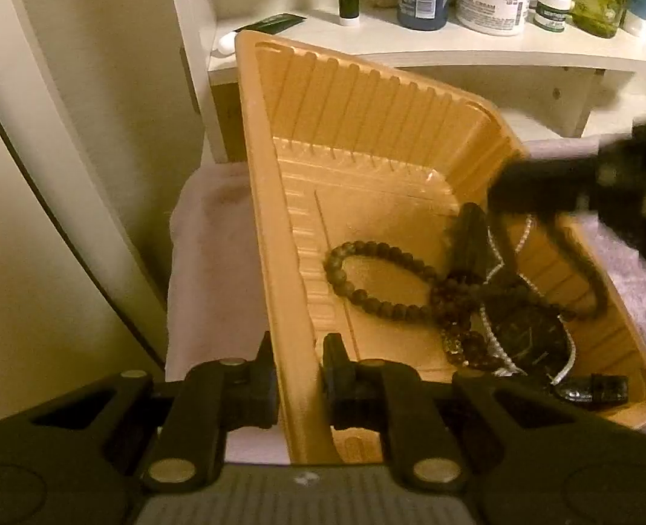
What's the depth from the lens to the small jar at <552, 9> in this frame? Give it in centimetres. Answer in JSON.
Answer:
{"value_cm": 31.4}
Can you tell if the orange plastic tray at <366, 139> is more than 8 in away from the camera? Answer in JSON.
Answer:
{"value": true}
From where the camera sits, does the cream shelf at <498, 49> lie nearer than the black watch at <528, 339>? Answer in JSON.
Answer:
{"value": false}
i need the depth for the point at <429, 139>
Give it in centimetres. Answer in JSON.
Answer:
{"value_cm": 31.8}
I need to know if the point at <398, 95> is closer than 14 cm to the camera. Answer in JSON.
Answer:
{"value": false}
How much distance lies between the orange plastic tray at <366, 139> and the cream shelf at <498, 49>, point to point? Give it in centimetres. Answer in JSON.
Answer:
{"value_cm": 13.4}
